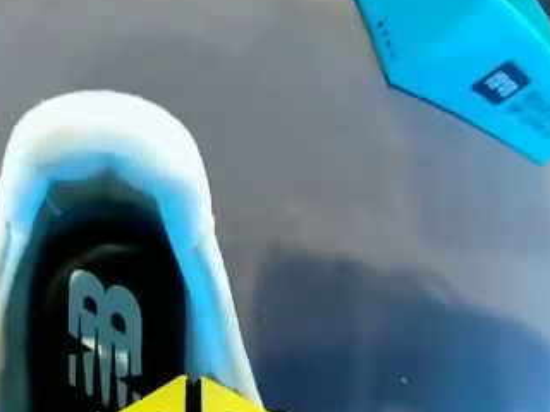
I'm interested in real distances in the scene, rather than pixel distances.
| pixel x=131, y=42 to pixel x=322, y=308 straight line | 20.7 centimeters |
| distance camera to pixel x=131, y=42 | 20.9 centimeters |
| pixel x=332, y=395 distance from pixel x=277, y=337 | 5.3 centimeters |
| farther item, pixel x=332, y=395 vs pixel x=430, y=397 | pixel x=430, y=397 |
